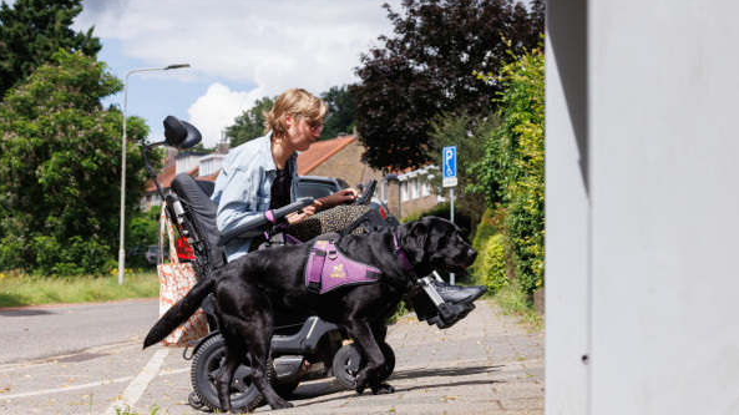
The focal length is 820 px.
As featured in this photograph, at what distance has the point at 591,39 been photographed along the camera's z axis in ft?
5.36

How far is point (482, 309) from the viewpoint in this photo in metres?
13.5

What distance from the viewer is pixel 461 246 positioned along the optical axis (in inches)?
217

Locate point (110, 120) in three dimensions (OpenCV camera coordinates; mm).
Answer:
(-11413, -3840, 36110)

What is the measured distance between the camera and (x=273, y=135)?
212 inches

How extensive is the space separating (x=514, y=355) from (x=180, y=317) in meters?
3.28

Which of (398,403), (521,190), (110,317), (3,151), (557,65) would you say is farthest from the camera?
(3,151)

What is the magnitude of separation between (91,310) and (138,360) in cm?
1005

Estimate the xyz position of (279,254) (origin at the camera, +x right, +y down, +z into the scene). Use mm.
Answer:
(-545, 288, 4967)

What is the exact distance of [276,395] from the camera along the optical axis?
190 inches

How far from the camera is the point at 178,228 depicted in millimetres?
6044

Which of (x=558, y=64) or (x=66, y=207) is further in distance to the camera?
(x=66, y=207)

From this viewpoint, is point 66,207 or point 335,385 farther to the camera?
point 66,207

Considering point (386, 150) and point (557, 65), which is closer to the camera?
point (557, 65)

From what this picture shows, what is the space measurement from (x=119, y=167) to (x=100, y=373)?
30091 millimetres

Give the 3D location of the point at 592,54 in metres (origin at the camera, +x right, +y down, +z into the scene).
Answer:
(0.45, -0.31, 1.63)

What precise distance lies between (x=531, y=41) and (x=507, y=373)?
25.3 m

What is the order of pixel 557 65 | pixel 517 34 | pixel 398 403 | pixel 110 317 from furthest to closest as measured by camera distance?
1. pixel 517 34
2. pixel 110 317
3. pixel 398 403
4. pixel 557 65

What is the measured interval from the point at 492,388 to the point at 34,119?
3589cm

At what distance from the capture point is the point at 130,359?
358 inches

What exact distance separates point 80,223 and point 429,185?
16.7 m

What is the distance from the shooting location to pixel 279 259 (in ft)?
16.2

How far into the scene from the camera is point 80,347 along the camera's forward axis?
10.9 metres
